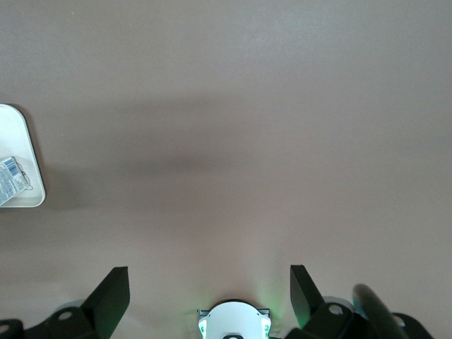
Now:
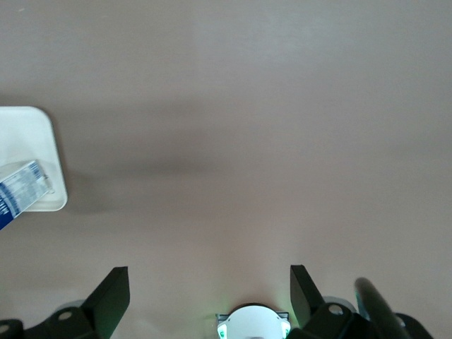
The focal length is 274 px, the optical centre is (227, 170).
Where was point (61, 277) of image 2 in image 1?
[44, 273]
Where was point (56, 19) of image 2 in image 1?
[25, 15]
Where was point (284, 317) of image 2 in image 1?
[265, 313]
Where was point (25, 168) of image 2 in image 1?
[0, 165]
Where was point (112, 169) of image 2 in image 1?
[88, 165]
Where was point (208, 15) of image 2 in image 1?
[176, 10]
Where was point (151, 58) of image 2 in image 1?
[121, 55]
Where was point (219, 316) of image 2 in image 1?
[200, 311]
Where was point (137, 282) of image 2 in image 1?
hidden
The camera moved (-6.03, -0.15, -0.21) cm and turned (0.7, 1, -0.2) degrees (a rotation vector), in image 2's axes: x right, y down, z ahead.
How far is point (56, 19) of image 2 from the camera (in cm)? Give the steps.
Match in image 1: (25, 15)
Lens distortion: small
Corrected for the turn = (25, 15) rotated by (-0.7, -1, 0.2) degrees = (19, 17)
Shift in x = 19 - 56 = -37 px
Pixels from centre = 19 - 227 = -208 px
Depth = (focal length * move right - pixels from centre * move ahead) / shift = (274 * (-6.03) - (-208) * (-0.21)) / (-37) = (-1652.22 - 43.68) / (-37) = -1695.9 / (-37) = 45.8 cm
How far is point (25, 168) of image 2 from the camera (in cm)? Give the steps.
Match in image 1: (0, 165)
Lens distortion: small
Corrected for the turn = (0, 165) rotated by (-0.7, -1, 0.2) degrees = (-8, 167)
Shift in x = -8 - 25 = -33 px
Pixels from centre = -8 - 227 = -235 px
Depth = (focal length * move right - pixels from centre * move ahead) / shift = (274 * (-6.03) - (-235) * (-0.21)) / (-33) = (-1652.22 - 49.35) / (-33) = -1701.57 / (-33) = 51.6 cm
